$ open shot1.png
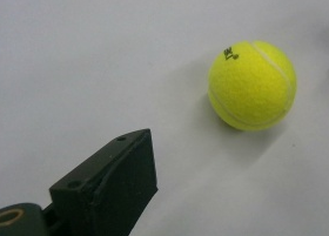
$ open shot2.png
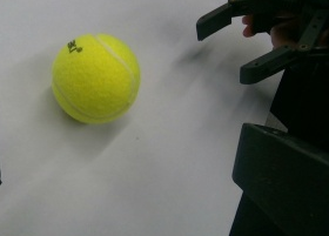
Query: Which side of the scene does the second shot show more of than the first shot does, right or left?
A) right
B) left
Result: A
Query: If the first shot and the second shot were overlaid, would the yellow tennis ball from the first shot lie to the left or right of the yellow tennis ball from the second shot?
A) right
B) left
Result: A
